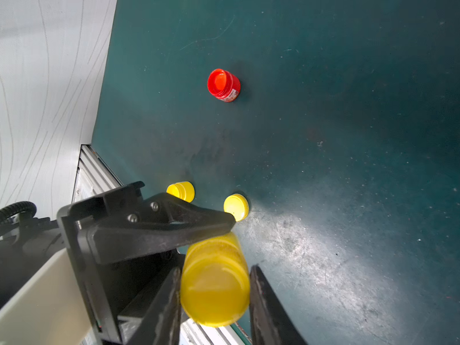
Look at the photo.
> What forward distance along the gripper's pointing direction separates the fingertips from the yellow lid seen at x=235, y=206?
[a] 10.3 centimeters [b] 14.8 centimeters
[b]
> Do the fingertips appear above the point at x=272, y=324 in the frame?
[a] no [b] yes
[b]
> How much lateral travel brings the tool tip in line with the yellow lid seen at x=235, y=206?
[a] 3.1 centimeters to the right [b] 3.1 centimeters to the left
[a]
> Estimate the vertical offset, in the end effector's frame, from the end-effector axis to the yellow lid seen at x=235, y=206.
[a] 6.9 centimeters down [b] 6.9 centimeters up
[a]
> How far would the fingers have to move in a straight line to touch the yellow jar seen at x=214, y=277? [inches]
0.5 inches
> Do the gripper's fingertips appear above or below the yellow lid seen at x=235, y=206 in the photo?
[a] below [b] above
[a]
